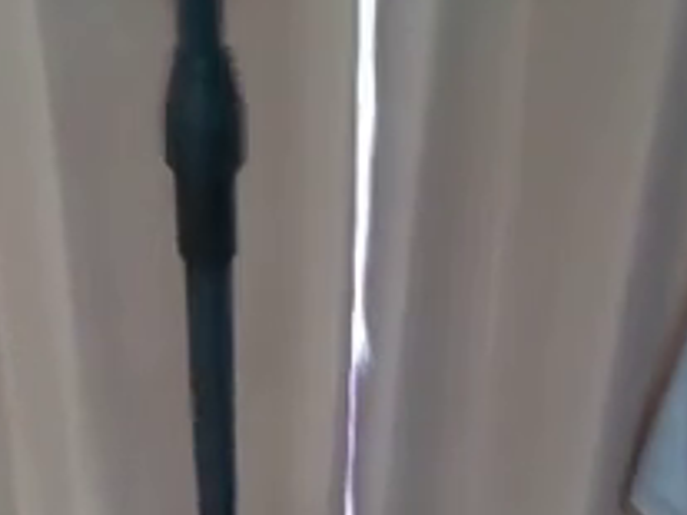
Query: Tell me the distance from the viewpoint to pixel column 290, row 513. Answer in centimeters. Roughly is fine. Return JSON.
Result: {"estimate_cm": 98}
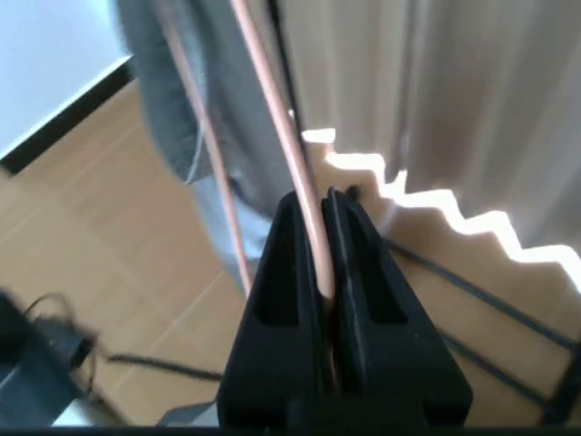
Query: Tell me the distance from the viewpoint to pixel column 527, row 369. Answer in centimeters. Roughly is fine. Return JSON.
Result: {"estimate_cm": 95}
